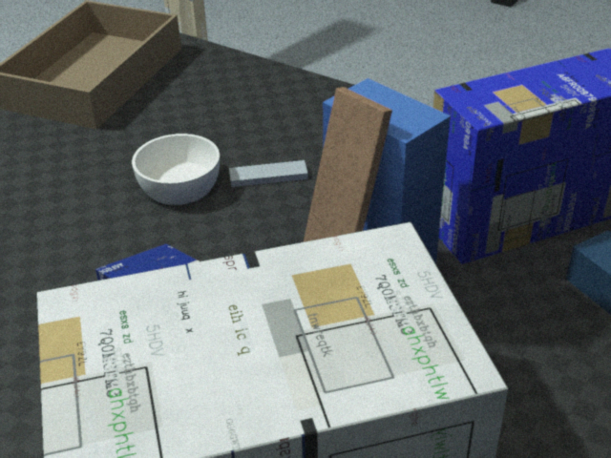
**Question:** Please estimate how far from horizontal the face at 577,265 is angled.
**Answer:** 90 deg.

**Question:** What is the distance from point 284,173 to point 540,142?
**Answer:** 9.3 inches.

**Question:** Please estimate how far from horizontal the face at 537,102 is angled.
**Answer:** 0 deg.

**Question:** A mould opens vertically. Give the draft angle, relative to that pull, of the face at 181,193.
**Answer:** 12 deg.

